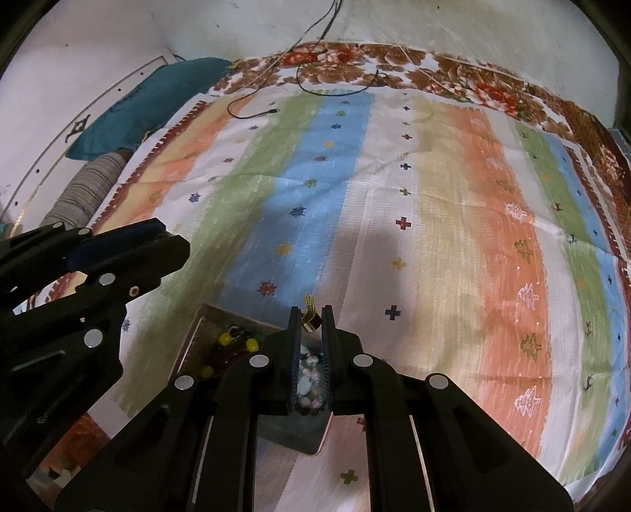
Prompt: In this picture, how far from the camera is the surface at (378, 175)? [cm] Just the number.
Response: 33.5

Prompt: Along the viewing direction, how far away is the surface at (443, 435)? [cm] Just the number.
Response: 4.5

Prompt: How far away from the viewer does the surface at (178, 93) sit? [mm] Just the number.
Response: 595

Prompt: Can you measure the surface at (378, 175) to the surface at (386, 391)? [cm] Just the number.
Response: 32.4

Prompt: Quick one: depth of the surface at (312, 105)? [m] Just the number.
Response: 0.491

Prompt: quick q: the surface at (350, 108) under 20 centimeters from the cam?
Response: nope

